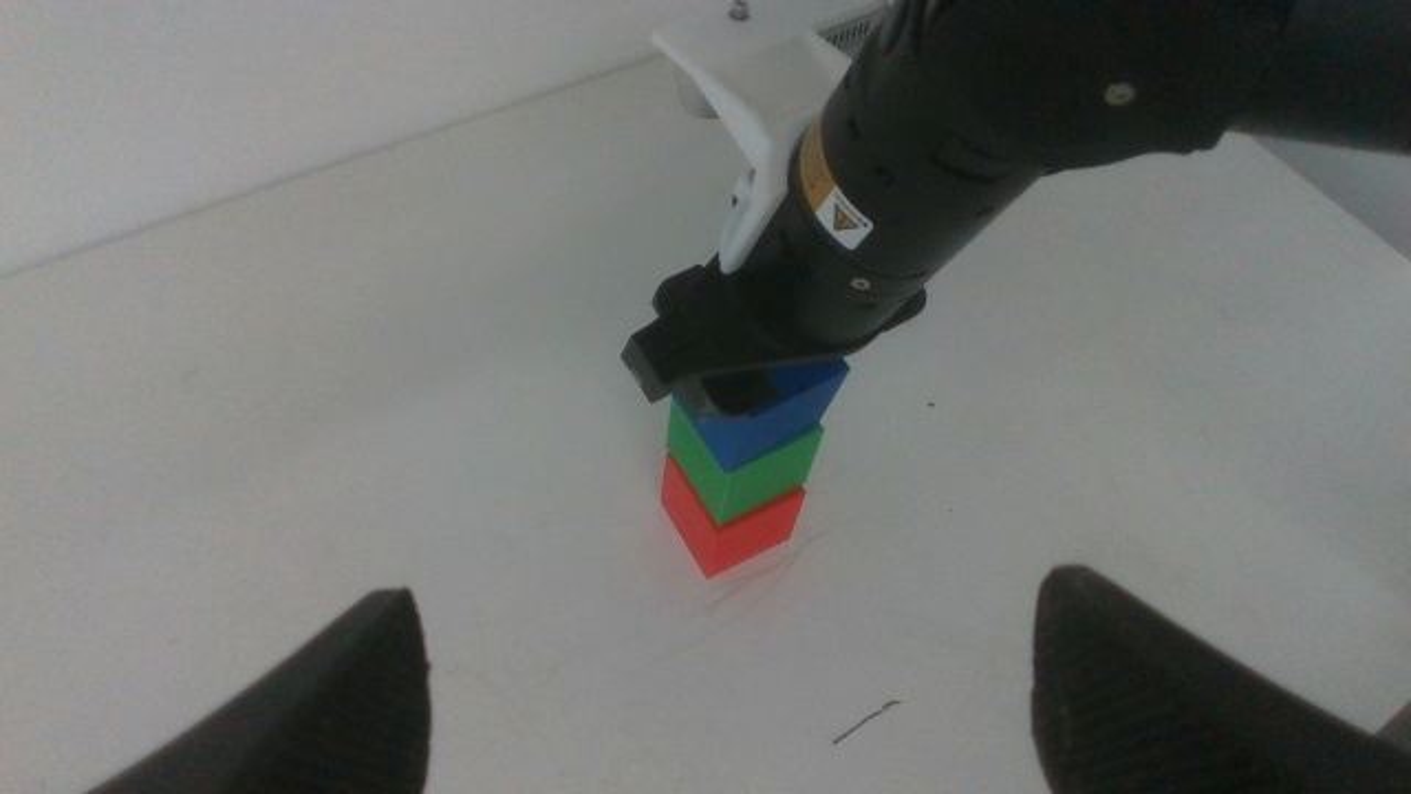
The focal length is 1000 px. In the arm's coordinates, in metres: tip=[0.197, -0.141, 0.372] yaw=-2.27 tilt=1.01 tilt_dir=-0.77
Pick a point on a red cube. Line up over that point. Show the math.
Red cube: pixel (735, 530)
Going straight down, the gripper lands: below the image
Gap right in the image ≈ 0.042 m
Gap up in the image ≈ 0.185 m
Image right, in the arm's axes = (cos(yaw), sin(yaw)) = (cos(-2.27), sin(-2.27)) = (-0.644, -0.765)
Image up, in the arm's axes = (-sin(yaw), cos(yaw)) = (0.765, -0.644)
Move = gap right · image right + gap up · image up = 0.042 · (-0.644, -0.765) + 0.185 · (0.765, -0.644) = (0.114, -0.151) m
Goal = tip + move = (0.197, -0.141) + (0.114, -0.151) = (0.311, -0.292) m
Length of the move = √(0.114² + (-0.151)²) = 0.189 m
Already lined up (within 0.02 m)? 0.189 ≥ 0.02, so no
